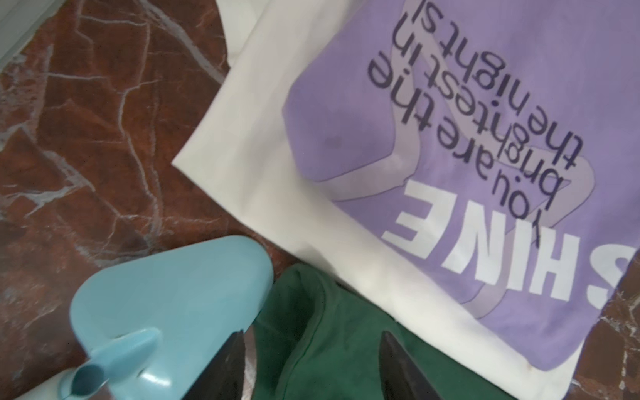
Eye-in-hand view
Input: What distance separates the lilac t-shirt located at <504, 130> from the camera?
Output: Roughly 12.7 cm from the viewpoint.
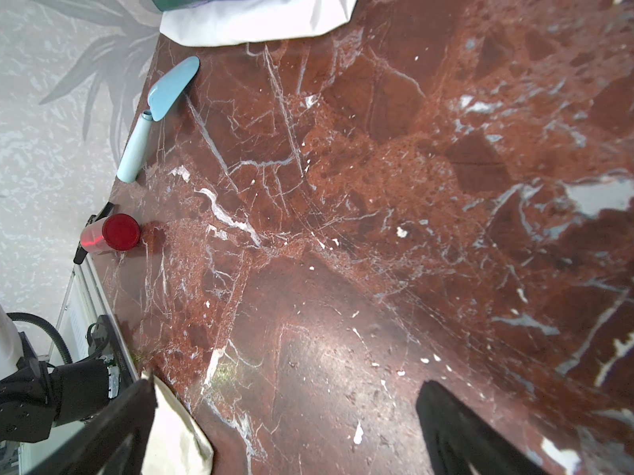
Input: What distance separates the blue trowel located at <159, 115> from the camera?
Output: Roughly 31.6 cm from the viewpoint.
